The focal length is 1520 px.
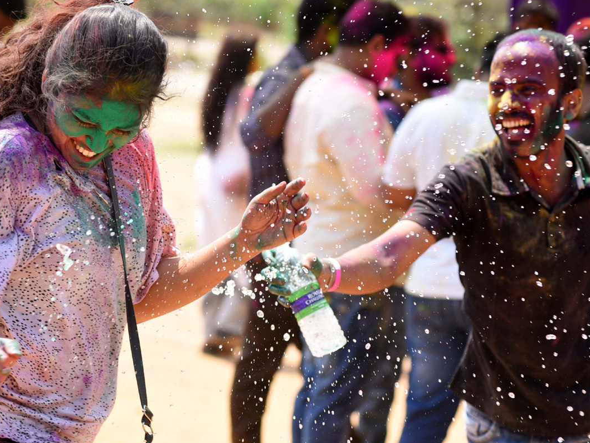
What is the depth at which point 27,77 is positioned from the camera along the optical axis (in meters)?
3.74

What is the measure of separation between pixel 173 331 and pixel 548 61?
26.3 feet

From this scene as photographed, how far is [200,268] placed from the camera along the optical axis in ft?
14.4

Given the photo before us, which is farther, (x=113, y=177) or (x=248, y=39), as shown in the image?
(x=248, y=39)

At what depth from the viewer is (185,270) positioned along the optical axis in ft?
14.4

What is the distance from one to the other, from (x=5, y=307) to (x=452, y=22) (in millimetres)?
31056

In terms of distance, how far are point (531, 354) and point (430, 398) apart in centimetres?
209

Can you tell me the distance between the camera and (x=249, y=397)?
24.1 ft

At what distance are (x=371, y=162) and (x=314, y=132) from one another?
1.03ft

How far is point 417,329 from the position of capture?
22.3 feet

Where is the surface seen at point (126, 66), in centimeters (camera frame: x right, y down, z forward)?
(-39, -36, 353)

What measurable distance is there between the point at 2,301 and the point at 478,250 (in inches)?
63.1

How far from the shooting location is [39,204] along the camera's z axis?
3.61 metres

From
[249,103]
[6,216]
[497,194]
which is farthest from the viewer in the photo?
[249,103]

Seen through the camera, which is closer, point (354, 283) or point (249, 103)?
point (354, 283)

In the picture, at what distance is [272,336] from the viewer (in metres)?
7.37

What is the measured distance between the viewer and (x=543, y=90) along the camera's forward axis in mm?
4598

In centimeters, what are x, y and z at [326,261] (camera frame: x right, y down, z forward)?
(9, 12, 450)

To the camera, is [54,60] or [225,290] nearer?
[54,60]

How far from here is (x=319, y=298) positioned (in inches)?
181

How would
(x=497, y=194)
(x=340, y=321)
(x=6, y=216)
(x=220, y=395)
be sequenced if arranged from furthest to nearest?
(x=220, y=395), (x=340, y=321), (x=497, y=194), (x=6, y=216)

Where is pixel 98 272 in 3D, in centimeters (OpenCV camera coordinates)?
(-50, 13, 384)

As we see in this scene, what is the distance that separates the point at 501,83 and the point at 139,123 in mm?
1398
